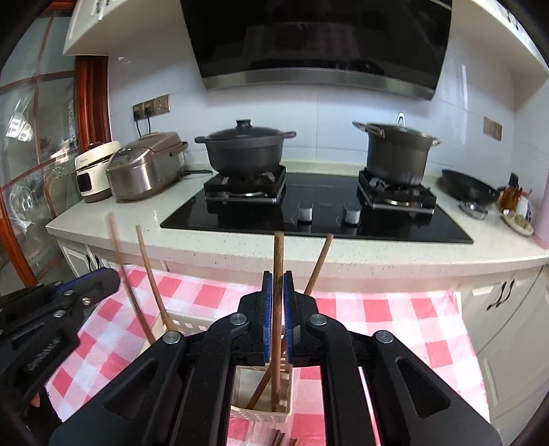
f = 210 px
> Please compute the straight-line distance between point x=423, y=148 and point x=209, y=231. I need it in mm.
582 mm
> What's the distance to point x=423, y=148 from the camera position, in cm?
43.5 cm
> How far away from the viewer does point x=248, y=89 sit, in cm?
74.2 cm
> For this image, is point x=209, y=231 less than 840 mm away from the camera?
yep
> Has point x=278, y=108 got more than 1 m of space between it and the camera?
nope
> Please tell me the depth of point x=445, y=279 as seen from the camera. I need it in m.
0.350 m
